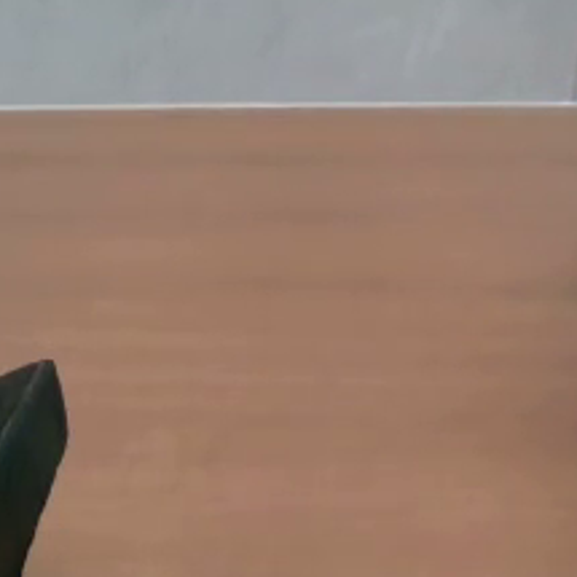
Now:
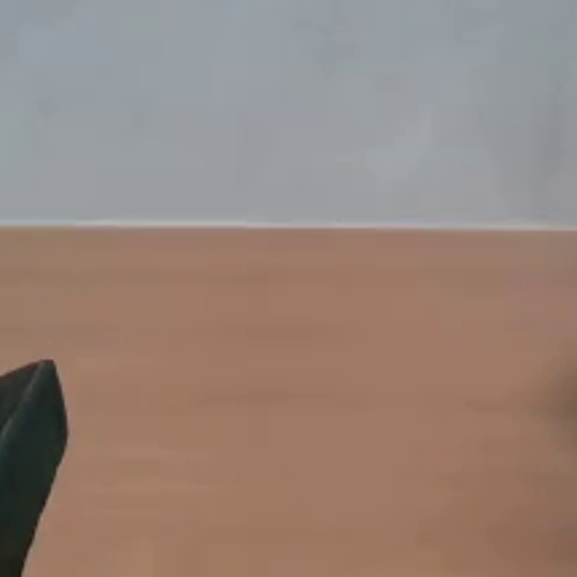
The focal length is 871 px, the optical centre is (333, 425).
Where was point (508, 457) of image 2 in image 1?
[545, 342]
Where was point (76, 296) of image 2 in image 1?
[91, 181]
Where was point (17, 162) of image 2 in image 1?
[25, 40]
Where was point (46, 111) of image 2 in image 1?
out of view
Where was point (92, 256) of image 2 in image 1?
[107, 139]
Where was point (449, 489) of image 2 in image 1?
[483, 375]
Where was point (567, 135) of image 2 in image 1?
out of view
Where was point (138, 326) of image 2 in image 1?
[156, 210]
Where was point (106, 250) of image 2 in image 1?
[121, 134]
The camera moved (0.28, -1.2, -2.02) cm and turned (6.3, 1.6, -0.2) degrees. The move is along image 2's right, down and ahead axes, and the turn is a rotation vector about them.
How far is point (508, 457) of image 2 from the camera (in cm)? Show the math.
Match in image 1: (545, 342)
Lens distortion: small
Corrected for the turn = (545, 342) rotated by (-6.3, -1.6, 0.2) degrees = (519, 439)
Shift in y = 439 - 457 = -18 px
Pixels from centre = 439 - 425 = 14 px
Depth = (focal length * move down - pixels from centre * move ahead) / shift = (871 * (-1.2) - 14 * (-2.02)) / (-18) = (-1045.2 - (-28.28)) / (-18) = -1016.92 / (-18) = 56.5 cm
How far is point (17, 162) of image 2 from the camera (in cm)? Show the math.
Match in image 1: (25, 40)
Lens distortion: too large to triangulate
Estimated depth: about 86.2 cm
